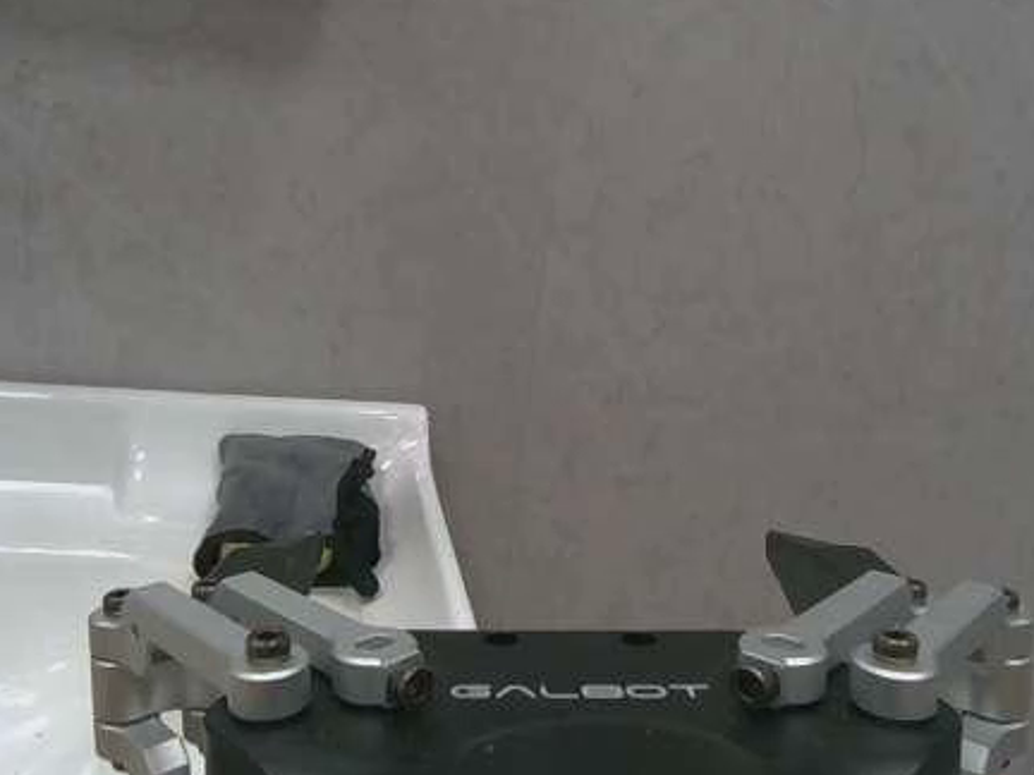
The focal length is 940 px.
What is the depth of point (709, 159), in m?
0.74
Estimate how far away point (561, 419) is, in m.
0.78
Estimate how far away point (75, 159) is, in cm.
65.6
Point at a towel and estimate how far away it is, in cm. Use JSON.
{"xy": [288, 513], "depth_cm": 57.2}
